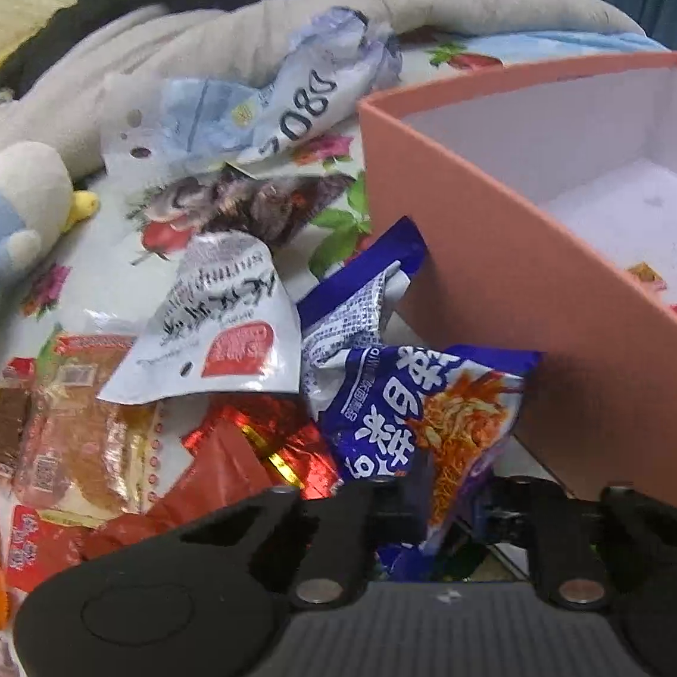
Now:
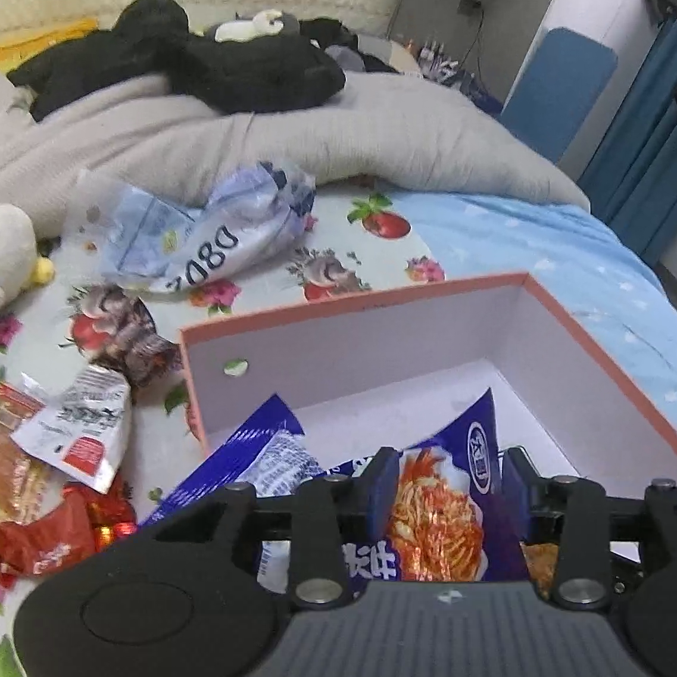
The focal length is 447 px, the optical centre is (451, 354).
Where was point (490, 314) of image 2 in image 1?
[653, 100]
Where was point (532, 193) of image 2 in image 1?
[593, 24]
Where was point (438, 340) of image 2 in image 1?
[616, 129]
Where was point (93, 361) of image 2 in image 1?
[199, 230]
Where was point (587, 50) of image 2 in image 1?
out of view
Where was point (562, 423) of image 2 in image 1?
out of view
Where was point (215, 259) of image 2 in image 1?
[316, 106]
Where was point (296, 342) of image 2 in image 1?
[497, 124]
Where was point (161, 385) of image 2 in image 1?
[297, 252]
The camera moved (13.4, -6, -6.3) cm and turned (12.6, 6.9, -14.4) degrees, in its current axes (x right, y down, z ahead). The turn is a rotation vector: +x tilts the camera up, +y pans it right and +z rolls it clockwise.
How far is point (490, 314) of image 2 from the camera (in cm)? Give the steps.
Match in image 1: (653, 100)
Lens distortion: too large to triangulate
Depth ≈ 42.3 cm
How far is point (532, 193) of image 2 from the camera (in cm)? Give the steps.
Match in image 1: (593, 24)
Lens distortion: too large to triangulate
Depth ≈ 78.2 cm
